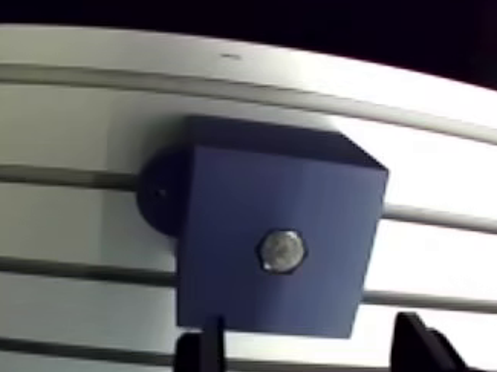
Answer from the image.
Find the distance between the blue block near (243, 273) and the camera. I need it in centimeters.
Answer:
22.9
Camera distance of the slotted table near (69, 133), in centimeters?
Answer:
27.2
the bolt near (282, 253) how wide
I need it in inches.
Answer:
0.7
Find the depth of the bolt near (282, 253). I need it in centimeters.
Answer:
22.5
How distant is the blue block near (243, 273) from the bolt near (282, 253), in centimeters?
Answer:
1.7
